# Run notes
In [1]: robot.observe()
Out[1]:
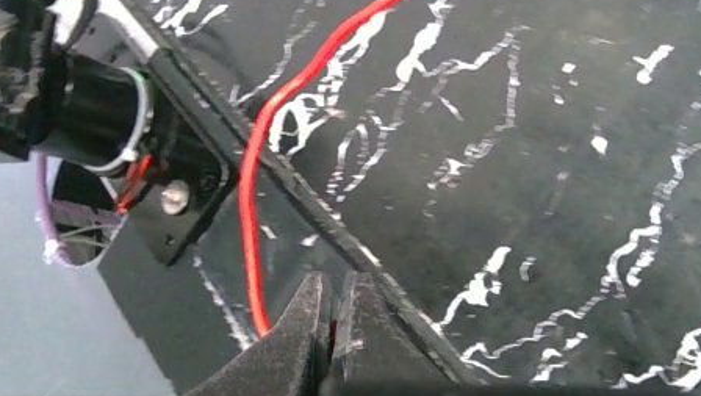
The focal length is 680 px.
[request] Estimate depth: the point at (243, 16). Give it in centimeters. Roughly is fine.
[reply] 39 cm.
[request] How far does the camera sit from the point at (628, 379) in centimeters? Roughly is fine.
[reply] 23 cm.
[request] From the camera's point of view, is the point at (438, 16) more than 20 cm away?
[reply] Yes.
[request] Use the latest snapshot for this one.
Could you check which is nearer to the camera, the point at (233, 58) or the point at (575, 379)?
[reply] The point at (575, 379).
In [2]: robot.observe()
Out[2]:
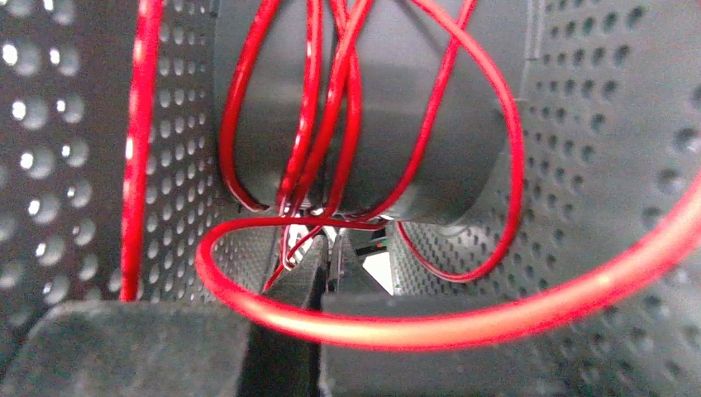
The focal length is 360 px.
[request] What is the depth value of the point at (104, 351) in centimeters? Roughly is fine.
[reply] 3 cm.
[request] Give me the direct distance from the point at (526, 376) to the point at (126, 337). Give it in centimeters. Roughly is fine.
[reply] 3 cm.
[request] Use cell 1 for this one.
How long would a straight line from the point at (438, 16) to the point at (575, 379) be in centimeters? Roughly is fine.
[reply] 17 cm.
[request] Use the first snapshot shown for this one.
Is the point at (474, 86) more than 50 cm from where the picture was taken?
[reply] No.
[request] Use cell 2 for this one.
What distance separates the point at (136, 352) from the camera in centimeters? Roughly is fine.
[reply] 3 cm.
